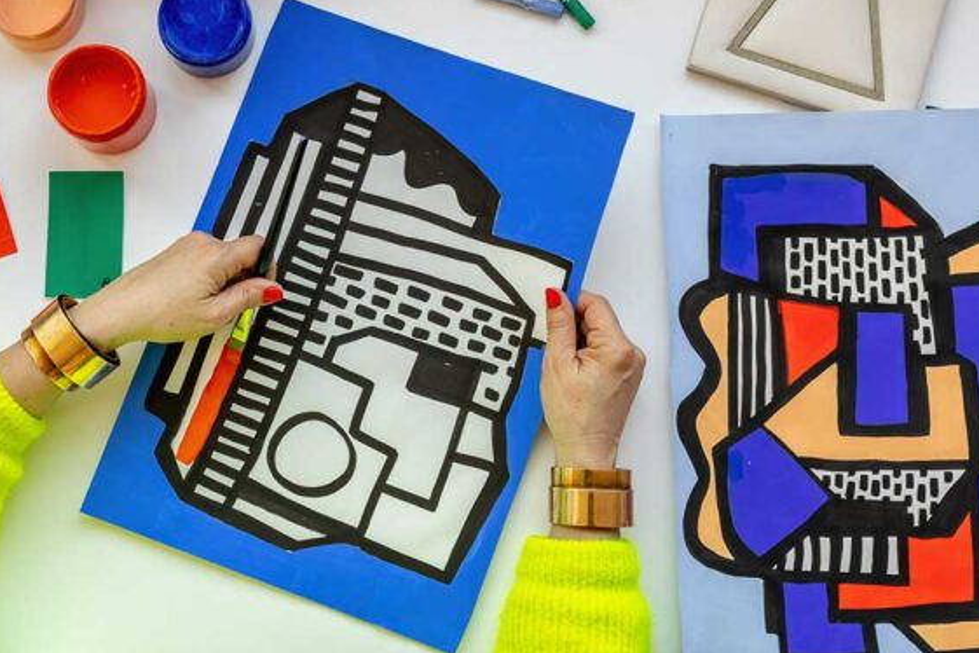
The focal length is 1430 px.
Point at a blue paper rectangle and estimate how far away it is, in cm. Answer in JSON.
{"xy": [533, 213], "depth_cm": 105.5}
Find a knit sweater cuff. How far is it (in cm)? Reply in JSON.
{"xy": [580, 563], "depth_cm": 97.0}
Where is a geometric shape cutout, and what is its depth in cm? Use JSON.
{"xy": [826, 6], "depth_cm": 106.5}
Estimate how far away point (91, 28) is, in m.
1.082
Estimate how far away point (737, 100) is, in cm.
107.7
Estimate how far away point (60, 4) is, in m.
1.062
